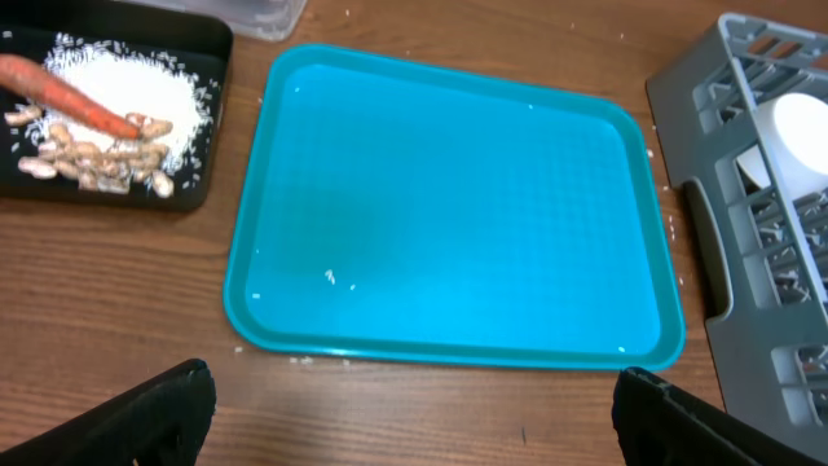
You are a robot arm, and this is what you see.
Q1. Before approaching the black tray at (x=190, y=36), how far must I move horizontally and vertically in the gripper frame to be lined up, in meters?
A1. 0.209 m left and 0.067 m up

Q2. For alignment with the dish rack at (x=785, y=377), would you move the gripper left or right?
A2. right

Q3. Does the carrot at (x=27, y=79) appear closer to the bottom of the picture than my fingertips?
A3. no

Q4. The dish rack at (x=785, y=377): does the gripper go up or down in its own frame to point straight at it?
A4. down

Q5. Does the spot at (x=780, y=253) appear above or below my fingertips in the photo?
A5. above

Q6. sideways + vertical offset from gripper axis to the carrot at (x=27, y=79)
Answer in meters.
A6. 0.306 m left and 0.037 m up

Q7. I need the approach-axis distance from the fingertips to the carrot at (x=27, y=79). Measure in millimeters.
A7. roughly 277 mm

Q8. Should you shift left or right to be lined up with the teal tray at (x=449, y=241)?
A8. right

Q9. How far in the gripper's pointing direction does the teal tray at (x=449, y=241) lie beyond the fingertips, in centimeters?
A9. roughly 27.6 cm

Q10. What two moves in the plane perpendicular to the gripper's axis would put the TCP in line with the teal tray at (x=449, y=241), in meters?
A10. 0.031 m right and 0.105 m down

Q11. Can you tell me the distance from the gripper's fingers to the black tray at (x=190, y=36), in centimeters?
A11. roughly 42.0 cm

